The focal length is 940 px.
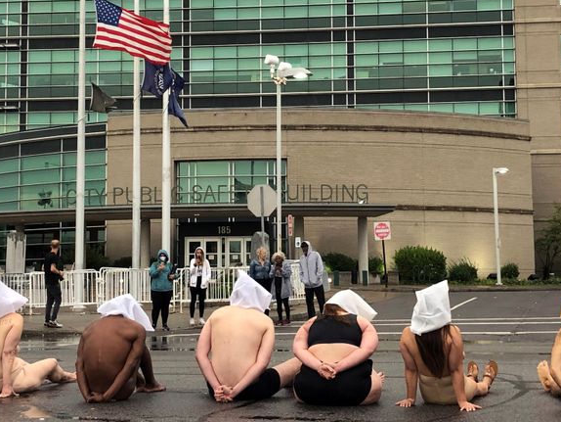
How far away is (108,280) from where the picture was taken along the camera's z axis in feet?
87.2

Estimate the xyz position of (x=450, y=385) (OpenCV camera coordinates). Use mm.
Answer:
(1620, 1660, 9020)

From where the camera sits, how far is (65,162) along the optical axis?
5180cm

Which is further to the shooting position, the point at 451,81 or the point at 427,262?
the point at 451,81

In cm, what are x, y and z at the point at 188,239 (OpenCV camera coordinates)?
(-485, 148, 4944)

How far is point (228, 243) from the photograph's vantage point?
1925 inches

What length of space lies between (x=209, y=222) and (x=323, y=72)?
2321cm

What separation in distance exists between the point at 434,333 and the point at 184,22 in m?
64.0

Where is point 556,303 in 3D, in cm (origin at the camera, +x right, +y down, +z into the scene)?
(871, 290, 2969)

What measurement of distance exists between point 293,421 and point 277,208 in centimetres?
2209

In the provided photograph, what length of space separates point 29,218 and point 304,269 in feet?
98.9

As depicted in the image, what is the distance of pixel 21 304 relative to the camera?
10.2 m

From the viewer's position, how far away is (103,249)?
53.2 meters

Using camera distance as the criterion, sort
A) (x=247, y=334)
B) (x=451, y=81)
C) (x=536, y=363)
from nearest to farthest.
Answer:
1. (x=247, y=334)
2. (x=536, y=363)
3. (x=451, y=81)

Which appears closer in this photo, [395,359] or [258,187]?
[395,359]

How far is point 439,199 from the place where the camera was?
50795 mm

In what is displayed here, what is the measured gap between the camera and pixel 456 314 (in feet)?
82.6

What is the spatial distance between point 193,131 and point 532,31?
94.1 ft

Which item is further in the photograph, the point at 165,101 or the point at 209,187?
the point at 209,187

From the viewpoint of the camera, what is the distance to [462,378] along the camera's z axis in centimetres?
892

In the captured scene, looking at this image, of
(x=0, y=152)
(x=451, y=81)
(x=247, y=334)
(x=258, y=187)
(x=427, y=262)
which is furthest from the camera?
(x=451, y=81)

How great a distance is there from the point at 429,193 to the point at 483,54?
68.1 feet

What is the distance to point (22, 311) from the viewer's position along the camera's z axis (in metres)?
26.2
